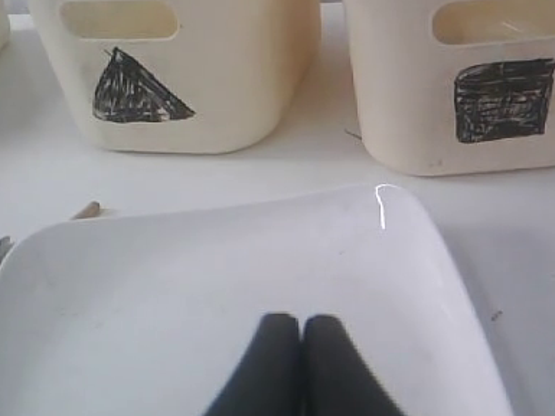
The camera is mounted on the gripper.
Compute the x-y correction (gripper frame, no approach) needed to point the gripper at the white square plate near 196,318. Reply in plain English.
To line the gripper up with the white square plate near 196,318 in its own frame, it should move 4 cm to the left and 11 cm down.
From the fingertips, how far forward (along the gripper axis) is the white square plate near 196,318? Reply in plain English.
Counting only the direction the gripper points, the white square plate near 196,318 is ahead of the jaw tips by 19 cm.
